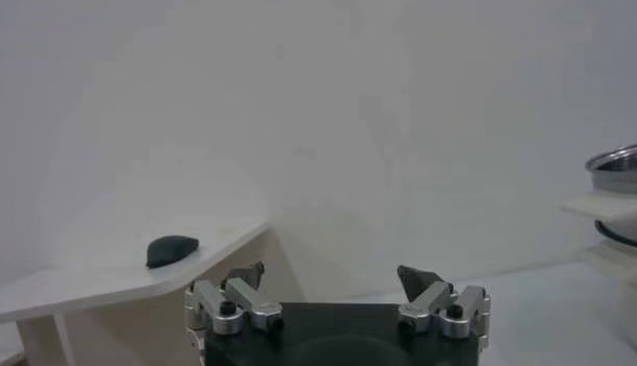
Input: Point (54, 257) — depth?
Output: Point (54, 257) sits about 0.868 metres away.
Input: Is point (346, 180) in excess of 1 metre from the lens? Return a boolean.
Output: false
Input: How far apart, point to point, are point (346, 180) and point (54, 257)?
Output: My estimate is 0.775 metres.
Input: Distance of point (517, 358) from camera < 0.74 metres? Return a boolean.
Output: true
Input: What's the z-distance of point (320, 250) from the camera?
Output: It's roughly 0.738 metres from the lens.
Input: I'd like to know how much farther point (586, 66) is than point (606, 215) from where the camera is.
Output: It's 0.279 metres deeper.
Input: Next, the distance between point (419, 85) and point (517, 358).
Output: Roughly 0.465 metres.
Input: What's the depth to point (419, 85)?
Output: The depth is 0.648 metres.
